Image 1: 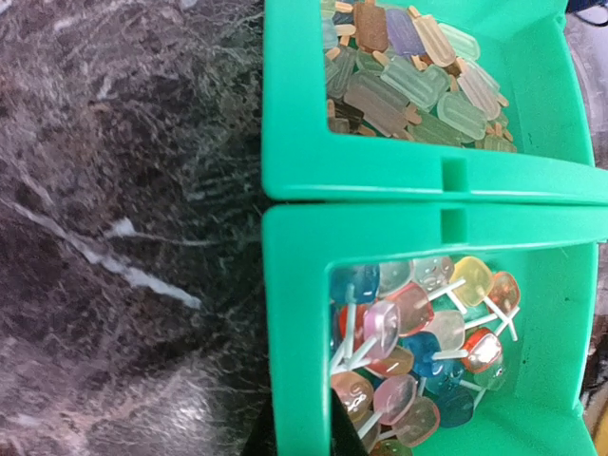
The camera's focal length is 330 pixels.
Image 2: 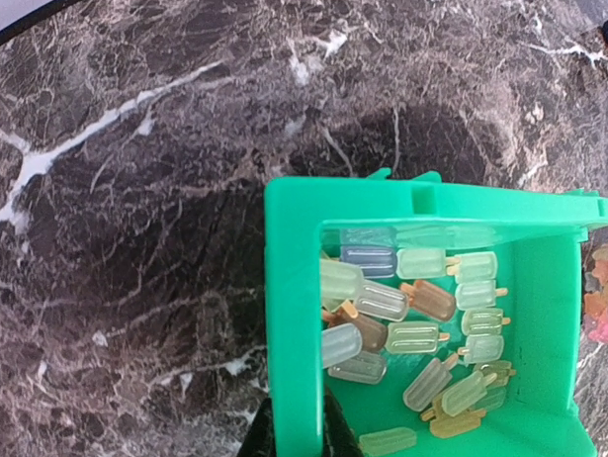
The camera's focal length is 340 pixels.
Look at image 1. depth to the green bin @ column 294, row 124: 52 mm
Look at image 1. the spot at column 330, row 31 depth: 123 mm
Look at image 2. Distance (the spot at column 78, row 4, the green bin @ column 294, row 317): 198 mm
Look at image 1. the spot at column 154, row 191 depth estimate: 114 mm
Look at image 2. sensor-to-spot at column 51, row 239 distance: 120 mm
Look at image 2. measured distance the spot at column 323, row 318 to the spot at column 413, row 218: 78 mm
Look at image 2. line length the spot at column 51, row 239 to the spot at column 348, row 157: 142 mm
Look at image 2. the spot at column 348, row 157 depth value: 156 mm
